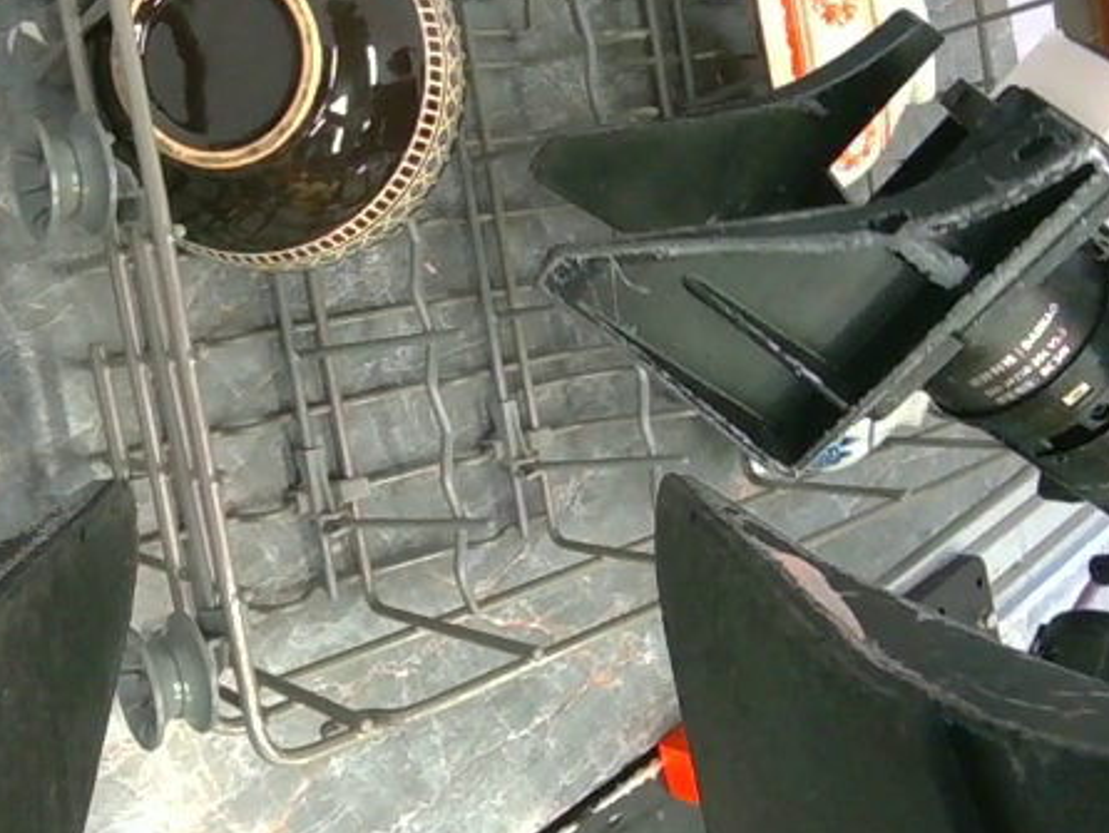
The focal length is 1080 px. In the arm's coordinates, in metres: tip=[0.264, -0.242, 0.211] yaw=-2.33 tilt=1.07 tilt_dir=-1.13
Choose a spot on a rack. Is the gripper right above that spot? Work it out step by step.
Rack: pixel (391, 568)
Going straight down, the gripper lands at: (22, 475)
Gap right in the image ≈ 0.129 m
Gap up in the image ≈ -0.036 m
Image right, in the arm's axes = (cos(yaw), sin(yaw)) = (cos(-2.33), sin(-2.33)) = (-0.688, -0.725)
Image up, in the arm's axes = (-sin(yaw), cos(yaw)) = (0.725, -0.688)
Move = gap right × image right + gap up × image up = 0.129 × (-0.688, -0.725) + (-0.036) × (0.725, -0.688) = (-0.115, -0.069) m
Goal = tip + move = (0.264, -0.242) + (-0.115, -0.069) = (0.149, -0.311) m
Distance to move = √((-0.115)² + (-0.069)²) = 0.134 m
Lined up (within 0.02 m)? 0.134 ≥ 0.02, so no
